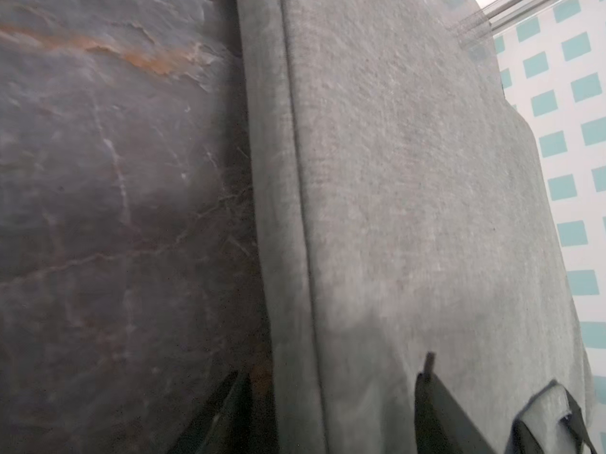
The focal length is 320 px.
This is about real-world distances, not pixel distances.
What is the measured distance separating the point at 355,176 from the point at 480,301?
102 millimetres

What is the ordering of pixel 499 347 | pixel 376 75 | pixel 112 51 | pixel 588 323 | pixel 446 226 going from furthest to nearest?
pixel 588 323 → pixel 499 347 → pixel 446 226 → pixel 376 75 → pixel 112 51

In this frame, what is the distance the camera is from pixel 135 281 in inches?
3.46

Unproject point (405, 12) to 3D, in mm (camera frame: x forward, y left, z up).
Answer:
(152, -51, 100)

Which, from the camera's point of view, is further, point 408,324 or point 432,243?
point 432,243

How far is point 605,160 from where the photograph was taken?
38.3cm

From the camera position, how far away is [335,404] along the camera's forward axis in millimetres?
75

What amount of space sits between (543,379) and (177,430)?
0.756ft

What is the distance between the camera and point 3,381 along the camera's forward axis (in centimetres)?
7.0

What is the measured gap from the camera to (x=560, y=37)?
42.7 cm

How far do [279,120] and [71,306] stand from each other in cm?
6.3

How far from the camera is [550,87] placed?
43.4 cm

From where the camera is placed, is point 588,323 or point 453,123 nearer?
point 453,123

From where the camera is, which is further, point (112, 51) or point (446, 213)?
point (446, 213)

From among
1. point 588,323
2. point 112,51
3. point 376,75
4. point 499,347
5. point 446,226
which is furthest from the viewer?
point 588,323

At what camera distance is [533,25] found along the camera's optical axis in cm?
45.4

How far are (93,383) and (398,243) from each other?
9.0 centimetres

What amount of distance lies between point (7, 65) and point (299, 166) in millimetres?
70

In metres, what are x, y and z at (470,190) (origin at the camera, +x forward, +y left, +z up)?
(0.169, -0.092, 0.019)

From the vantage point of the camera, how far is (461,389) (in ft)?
0.409

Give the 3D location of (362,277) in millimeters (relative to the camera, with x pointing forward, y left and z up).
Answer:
(90, -17, -13)

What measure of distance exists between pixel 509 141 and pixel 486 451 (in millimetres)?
270

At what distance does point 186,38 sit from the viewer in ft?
0.354
